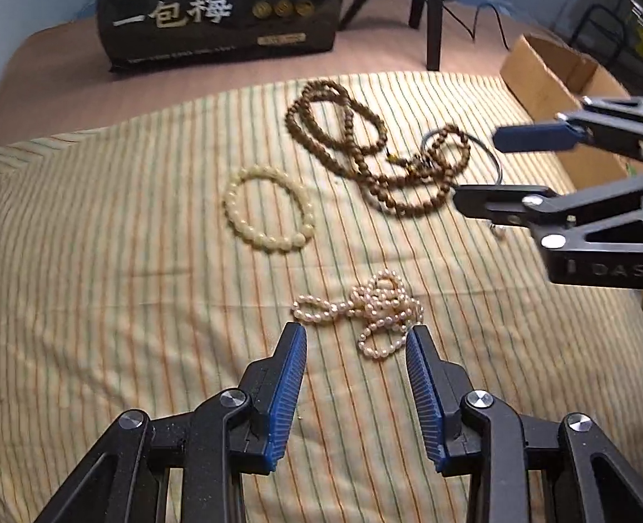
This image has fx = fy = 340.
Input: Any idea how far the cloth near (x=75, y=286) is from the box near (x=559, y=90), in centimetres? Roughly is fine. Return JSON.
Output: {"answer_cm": 40}
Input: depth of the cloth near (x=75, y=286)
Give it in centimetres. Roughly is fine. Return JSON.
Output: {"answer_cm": 17}
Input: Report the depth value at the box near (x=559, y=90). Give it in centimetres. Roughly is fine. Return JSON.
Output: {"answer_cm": 22}
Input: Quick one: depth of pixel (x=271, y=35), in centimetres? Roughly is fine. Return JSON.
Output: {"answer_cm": 27}
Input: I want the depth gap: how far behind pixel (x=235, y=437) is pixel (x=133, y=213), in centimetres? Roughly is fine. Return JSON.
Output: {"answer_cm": 12}
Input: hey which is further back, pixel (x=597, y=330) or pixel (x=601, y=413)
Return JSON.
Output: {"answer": "pixel (x=597, y=330)"}
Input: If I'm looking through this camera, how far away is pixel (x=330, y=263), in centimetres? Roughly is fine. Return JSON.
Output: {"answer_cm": 19}
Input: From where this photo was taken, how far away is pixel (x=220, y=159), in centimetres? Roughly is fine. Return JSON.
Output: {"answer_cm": 22}
